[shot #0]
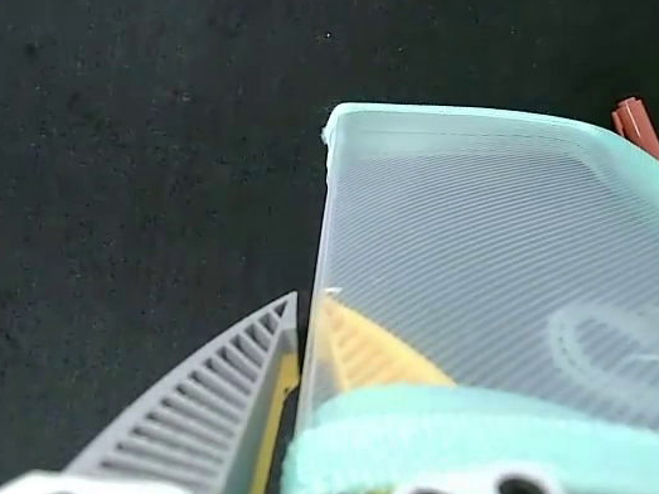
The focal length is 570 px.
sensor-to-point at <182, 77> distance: 0.232 meters
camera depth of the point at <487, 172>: 0.213 meters
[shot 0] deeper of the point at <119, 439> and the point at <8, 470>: The point at <8, 470>
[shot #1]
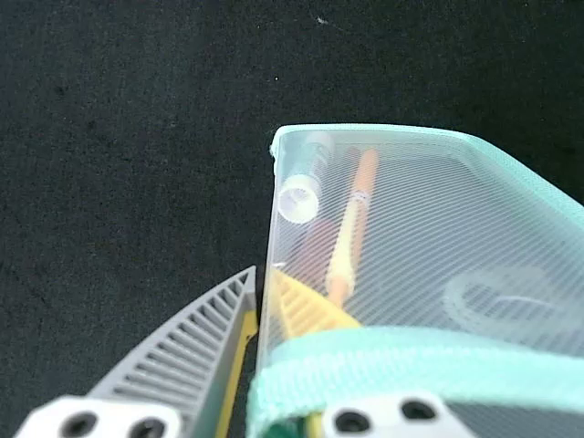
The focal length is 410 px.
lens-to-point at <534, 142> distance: 0.237 meters
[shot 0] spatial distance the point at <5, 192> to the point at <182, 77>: 0.087 meters
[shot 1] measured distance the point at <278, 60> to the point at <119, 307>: 0.168 meters
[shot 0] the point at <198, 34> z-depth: 0.230 meters
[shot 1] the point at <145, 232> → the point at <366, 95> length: 0.147 meters
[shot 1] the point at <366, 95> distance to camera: 0.233 meters
